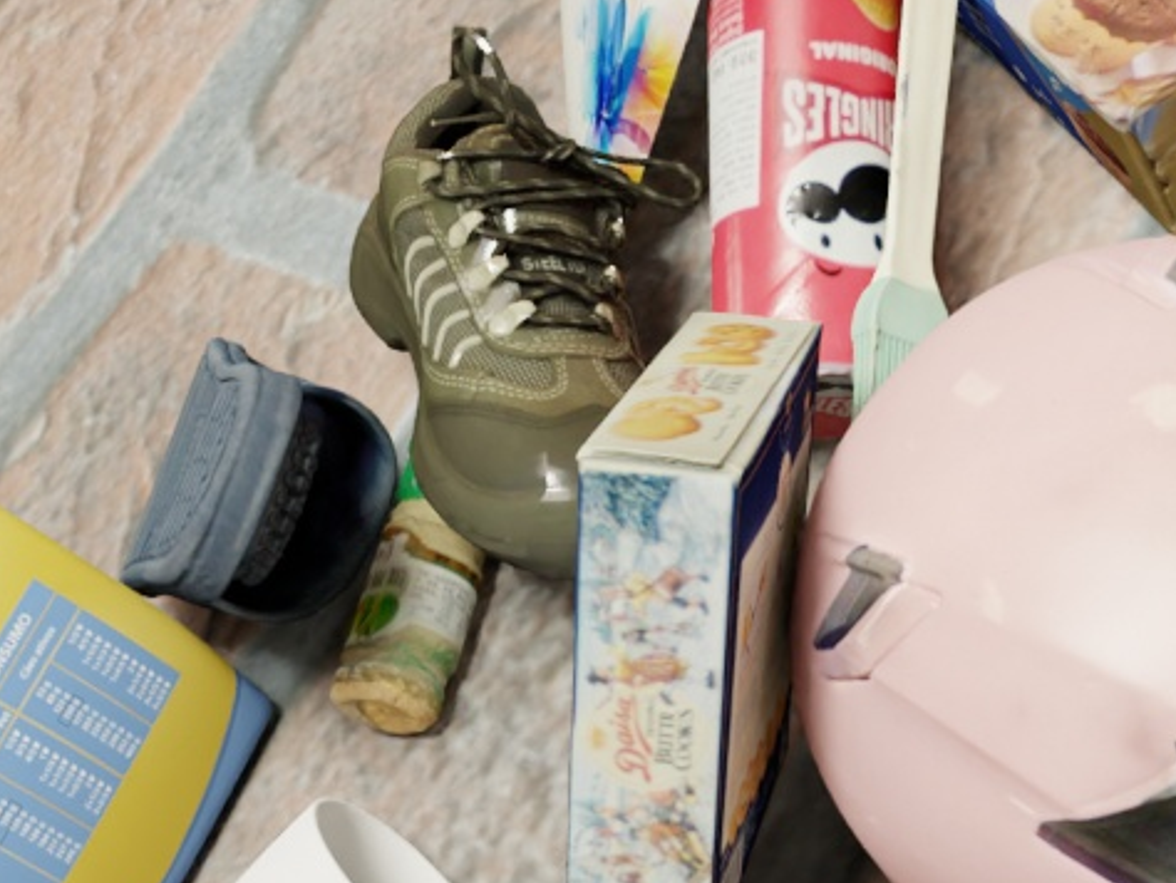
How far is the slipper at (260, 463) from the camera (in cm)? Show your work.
Edge pixels: (308, 381), (220, 611)
Real span across the view ≈ 8.8 cm
Apparent span = √((308 − 220)² + (611 − 381)²) = 246 px
Focal length ≈ 2280 px
Depth = focal length × real span / apparent span = 2280 × 8.8 / 246 = 81.6 cm
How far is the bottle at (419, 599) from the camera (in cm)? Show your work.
Edge pixels: (408, 464), (395, 736)
Real span across the view ≈ 9.8 cm
Apparent span = √((408 − 395)² + (736 − 464)²) = 272 px
Depth = focal length × real span / apparent span = 2280 × 9.8 / 272 = 82.1 cm
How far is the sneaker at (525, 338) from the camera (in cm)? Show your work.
Edge pixels: (456, 29), (567, 577)
Real span across the view ≈ 19.3 cm
Apparent span = √((567 − 456)² + (577 − 29)²) = 559 px
Depth = focal length × real span / apparent span = 2280 × 19.3 / 559 = 78.7 cm
